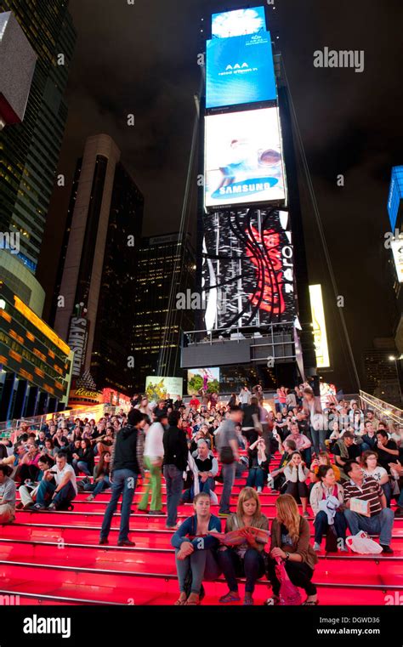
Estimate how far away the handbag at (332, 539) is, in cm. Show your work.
Edge pixels: (331, 526), (331, 553)
Physical size ≈ 37.5 cm
Size in the image = 553 − 526 = 27 px
Focal length ≈ 410 px
Depth = focal length × physical size / size in the image = 410 × 37.5 / 27 = 569.4 cm
